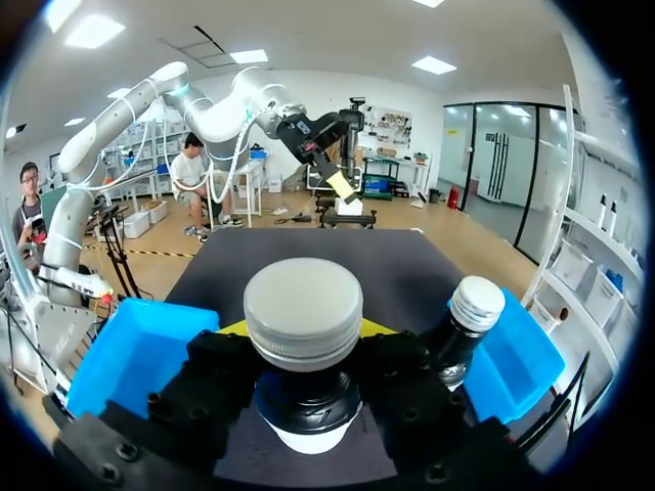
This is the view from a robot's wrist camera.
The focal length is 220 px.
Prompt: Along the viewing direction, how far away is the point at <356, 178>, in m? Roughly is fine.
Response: 3.5 m

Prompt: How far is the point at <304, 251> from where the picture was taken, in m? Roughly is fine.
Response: 0.5 m

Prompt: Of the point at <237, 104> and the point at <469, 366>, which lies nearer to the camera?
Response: the point at <469, 366>

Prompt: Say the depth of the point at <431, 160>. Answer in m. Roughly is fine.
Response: 4.1 m

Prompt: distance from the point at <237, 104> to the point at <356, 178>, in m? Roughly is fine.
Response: 3.3 m

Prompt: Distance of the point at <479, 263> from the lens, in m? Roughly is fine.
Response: 1.9 m

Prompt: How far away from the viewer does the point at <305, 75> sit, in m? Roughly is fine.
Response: 3.3 m

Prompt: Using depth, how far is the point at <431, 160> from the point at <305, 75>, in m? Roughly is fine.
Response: 3.2 m

